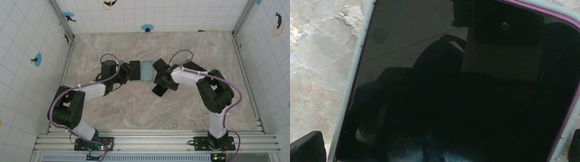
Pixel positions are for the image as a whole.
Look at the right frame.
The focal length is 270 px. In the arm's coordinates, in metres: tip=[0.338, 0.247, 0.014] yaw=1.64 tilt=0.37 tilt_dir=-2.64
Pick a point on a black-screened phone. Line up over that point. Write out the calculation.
Black-screened phone: pixel (461, 109)
Going straight down, the gripper lands at: (448, 145)
Gap right in the image: about 0.004 m
Gap up in the image: about 0.013 m
Image right, in the arm's axes = (cos(yaw), sin(yaw)) = (cos(1.64), sin(1.64)) = (-0.069, 0.998)
Image up, in the arm's axes = (-sin(yaw), cos(yaw)) = (-0.998, -0.069)
Move = gap right * image right + gap up * image up = 0.004 * (-0.069, 0.998) + 0.013 * (-0.998, -0.069) = (-0.013, 0.003) m
Target = tip + move = (0.338, 0.247) + (-0.013, 0.003) = (0.325, 0.250) m
Distance to move = sqrt((-0.013)^2 + 0.003^2) = 0.013 m
Lined up before moving (within 0.02 m)? 0.013 < 0.02, so yes
